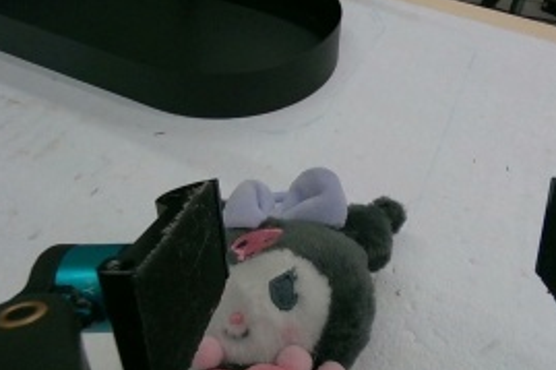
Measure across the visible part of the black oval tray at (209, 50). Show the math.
True size: about 21.0 cm
Edges: (3, 50), (337, 50)
Apparent size = 337 - 3 = 334 px
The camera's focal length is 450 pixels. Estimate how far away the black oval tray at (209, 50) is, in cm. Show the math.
Depth = focal length * true size / apparent size = 450 * 21.0 / 334 = 28.3 cm
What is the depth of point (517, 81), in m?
0.31
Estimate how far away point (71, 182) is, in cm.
22.0
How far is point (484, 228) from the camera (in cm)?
22.3
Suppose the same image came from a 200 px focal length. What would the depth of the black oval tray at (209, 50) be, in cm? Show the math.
Depth = focal length * true size / apparent size = 200 * 21.0 / 334 = 12.6 cm
